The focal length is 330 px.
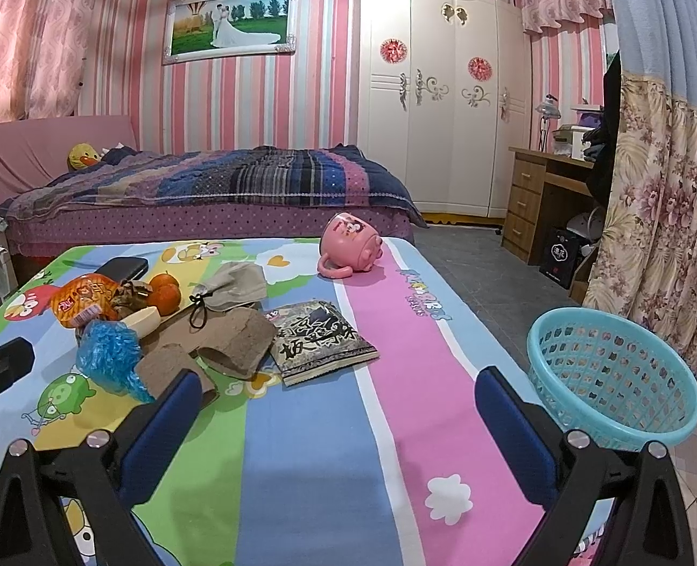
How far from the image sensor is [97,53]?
173.2 cm

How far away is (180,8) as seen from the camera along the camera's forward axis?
6.844ft

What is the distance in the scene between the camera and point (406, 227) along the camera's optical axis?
3.990 feet

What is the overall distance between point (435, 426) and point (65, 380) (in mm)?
346

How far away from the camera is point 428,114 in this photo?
91.68 inches

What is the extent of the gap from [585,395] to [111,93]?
3.722 m

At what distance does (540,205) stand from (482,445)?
2.012m

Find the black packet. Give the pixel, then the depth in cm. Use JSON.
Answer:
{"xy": [322, 344], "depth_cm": 29.9}

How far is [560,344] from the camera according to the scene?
1.239ft

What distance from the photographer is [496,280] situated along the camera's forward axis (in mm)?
1708

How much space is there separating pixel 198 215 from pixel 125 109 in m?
2.617

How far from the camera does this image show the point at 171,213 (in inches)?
44.71

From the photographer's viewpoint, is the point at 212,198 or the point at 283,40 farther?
the point at 283,40

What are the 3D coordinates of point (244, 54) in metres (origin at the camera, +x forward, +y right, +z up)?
(2.436, -0.950, 2.127)

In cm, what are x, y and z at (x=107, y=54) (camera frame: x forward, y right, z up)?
(189.9, -222.3, 211.4)

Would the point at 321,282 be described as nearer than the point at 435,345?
No

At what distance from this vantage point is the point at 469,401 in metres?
0.259

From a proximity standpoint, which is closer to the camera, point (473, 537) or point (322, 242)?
point (473, 537)
